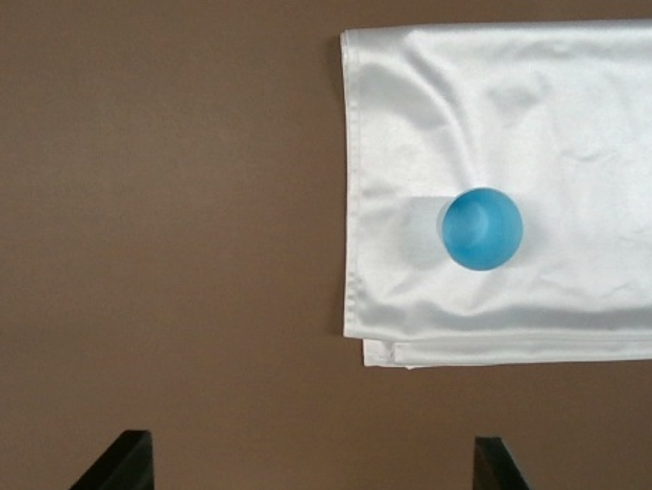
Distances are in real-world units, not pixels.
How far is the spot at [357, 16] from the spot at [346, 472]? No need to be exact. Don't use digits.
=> four hundred eighty-seven millimetres
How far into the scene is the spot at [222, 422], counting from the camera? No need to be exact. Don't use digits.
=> six hundred two millimetres
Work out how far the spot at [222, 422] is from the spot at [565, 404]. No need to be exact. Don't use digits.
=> three hundred seventy-eight millimetres
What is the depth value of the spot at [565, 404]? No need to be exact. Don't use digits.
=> five hundred eighty-six millimetres
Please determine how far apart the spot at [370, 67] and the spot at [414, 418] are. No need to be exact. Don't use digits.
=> three hundred seventy-five millimetres
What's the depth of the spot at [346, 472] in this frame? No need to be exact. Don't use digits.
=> six hundred three millimetres
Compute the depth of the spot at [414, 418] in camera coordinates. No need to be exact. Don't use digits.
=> five hundred ninety-four millimetres
